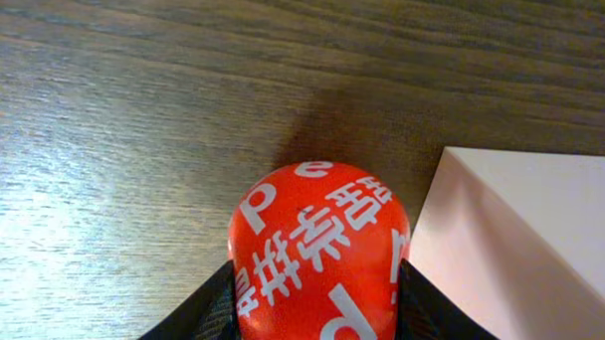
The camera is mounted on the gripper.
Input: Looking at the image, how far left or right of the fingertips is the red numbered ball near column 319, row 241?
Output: right: 0.1 cm
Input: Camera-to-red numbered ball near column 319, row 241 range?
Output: 7.2 cm
